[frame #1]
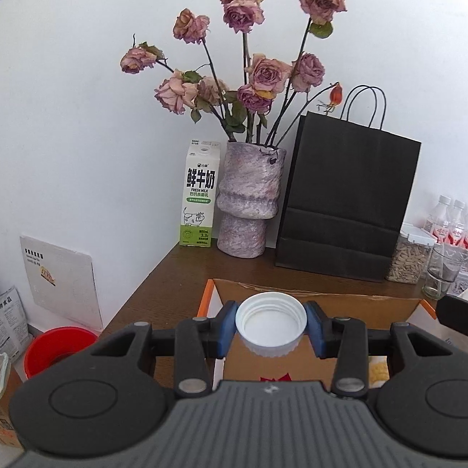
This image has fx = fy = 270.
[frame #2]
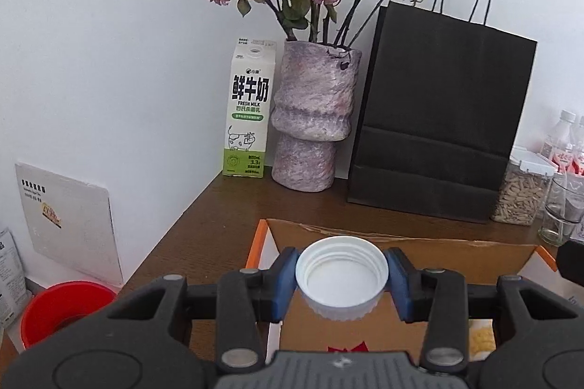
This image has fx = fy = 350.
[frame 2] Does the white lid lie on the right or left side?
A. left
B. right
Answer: B. right
